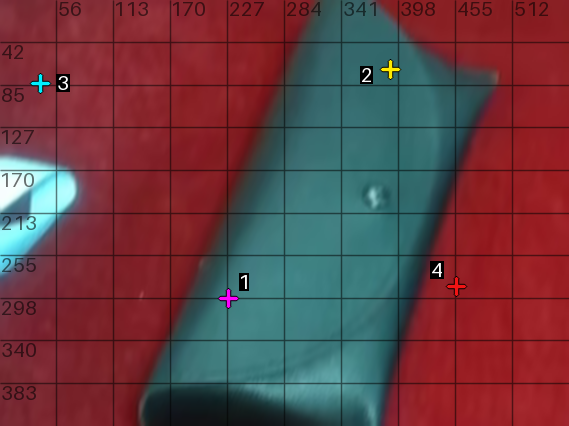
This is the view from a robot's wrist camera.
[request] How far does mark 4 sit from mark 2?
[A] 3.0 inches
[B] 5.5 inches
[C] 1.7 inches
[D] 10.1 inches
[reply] A
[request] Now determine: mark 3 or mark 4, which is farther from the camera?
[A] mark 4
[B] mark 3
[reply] B
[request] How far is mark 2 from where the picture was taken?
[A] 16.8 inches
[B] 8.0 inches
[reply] A
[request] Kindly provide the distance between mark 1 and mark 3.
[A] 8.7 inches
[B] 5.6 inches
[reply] B
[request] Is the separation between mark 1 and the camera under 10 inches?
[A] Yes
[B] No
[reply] B
